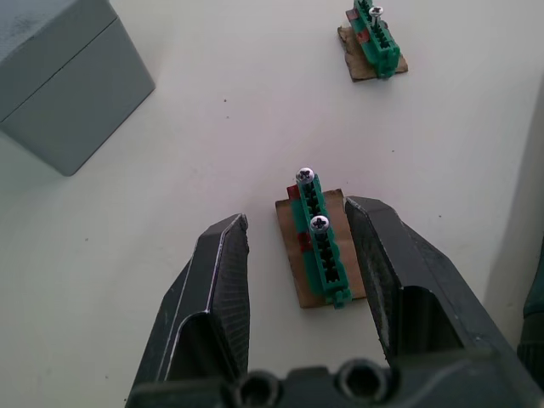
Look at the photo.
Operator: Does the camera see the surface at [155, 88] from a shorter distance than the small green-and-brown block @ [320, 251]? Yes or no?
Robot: No
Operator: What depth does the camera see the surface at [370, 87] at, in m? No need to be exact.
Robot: 0.16 m or so.
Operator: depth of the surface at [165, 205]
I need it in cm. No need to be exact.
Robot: Looks like 13 cm.
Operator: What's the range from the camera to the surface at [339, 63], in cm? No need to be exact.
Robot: 16 cm, roughly.
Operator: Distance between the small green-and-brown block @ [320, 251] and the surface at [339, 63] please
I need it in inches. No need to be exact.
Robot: My estimate is 4 in.
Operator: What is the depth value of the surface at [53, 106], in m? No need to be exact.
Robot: The camera is 0.13 m from the surface at [53, 106].
